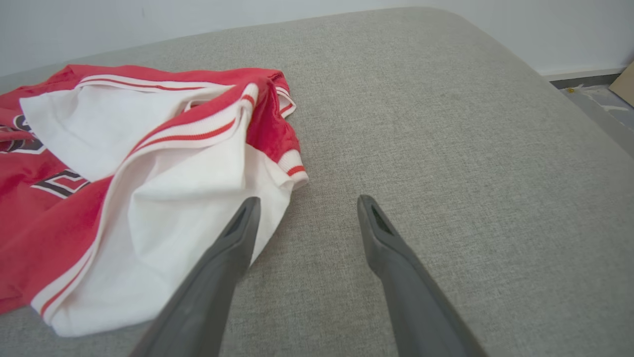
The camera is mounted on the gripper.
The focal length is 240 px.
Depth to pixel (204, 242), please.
Depth: 4.6 inches.
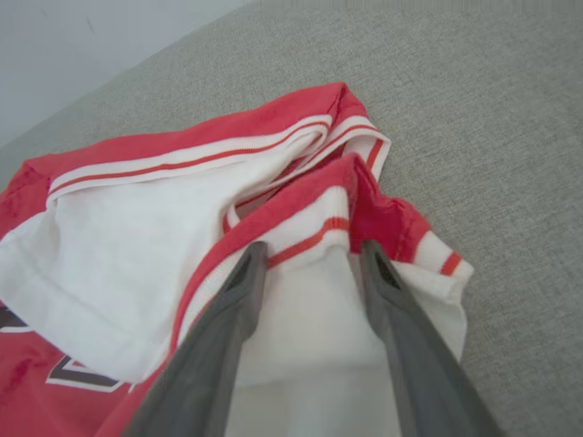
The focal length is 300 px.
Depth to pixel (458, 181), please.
Depth: 4.8 inches.
